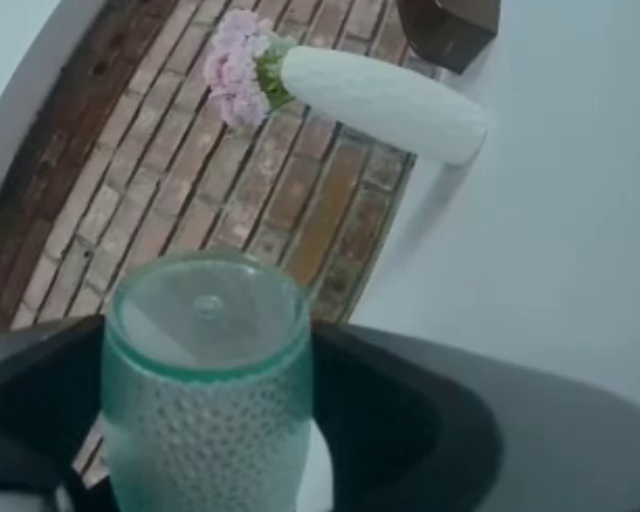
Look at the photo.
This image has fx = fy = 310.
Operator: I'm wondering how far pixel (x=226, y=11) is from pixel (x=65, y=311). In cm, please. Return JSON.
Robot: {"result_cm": 65.6}
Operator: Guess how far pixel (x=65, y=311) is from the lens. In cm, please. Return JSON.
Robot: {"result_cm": 45.6}
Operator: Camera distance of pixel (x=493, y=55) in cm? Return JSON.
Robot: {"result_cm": 30.0}
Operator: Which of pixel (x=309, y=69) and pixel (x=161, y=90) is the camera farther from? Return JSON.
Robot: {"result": "pixel (x=161, y=90)"}
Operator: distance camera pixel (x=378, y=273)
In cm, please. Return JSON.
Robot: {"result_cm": 46.3}
